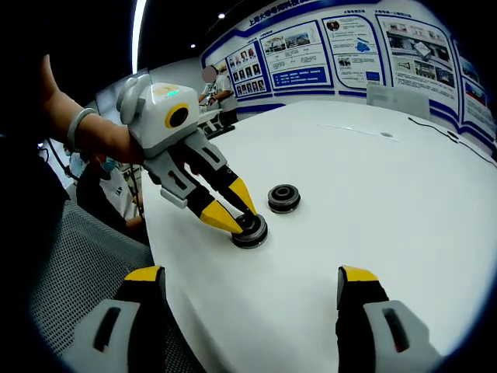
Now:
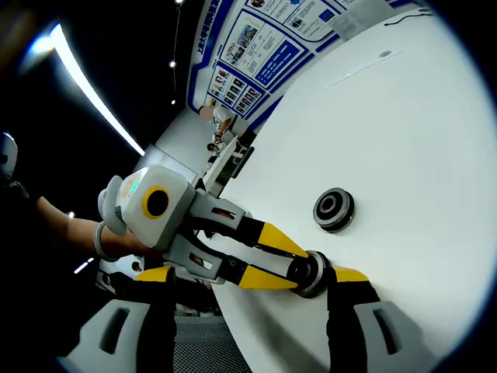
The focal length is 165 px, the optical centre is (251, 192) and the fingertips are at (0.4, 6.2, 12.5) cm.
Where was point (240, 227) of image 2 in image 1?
[219, 171]
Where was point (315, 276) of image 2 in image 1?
[254, 231]
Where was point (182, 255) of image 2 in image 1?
[163, 169]
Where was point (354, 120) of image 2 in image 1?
[329, 157]
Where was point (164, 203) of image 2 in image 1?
[180, 121]
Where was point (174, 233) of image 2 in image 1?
[165, 148]
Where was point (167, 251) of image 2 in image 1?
[150, 159]
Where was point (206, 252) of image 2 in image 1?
[184, 175]
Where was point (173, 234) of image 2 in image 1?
[164, 149]
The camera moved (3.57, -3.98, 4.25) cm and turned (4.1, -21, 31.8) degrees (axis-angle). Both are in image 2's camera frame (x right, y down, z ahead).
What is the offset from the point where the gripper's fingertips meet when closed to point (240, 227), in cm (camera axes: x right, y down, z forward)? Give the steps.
Same point in image 1: (219, 171)
Lens distortion: small
With the camera's turn undone = (219, 171) rotated by (-4.1, 21, -31.8) degrees = (274, 186)
Shift in y = 186 - 227 = -41 px
Pixels from centre = 186 - 192 = -6 px
Depth = (focal length * move down - pixels from centre * move ahead) / shift = (165 * (-3.98) - (-6) * 4.25) / (-41) = (-656.7 - (-25.5)) / (-41) = -631.2 / (-41) = 15.4 cm
Right of the camera = (x - centre x) * depth / focal length = (240 - 251) * 15.4 / 165 = -1.0 cm
Down from the camera = (y - centre y) * depth / focal length = (227 - 192) * 15.4 / 165 = 3.3 cm
From the fingertips = (right, down, depth) - fingertips = (-1.0, 3.3, 15.4) - (0.4, 6.2, 12.5) = (-1.4, -2.9, 2.9) cm
Would closing now pinch that exact spot? no
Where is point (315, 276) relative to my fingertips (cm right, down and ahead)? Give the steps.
Same point in image 1: (254, 231)
Lens distortion: too large to triangulate
Depth ~ 11.2 cm
Right of the camera ~ 5.1 cm
Down from the camera ~ 6.8 cm
From the fingertips = (right, down, depth) - fingertips = (5.1, 6.8, 11.2) - (0.4, 6.2, 12.5) = (4.7, 0.6, -1.3) cm
Would closing now pinch that exact spot? maybe
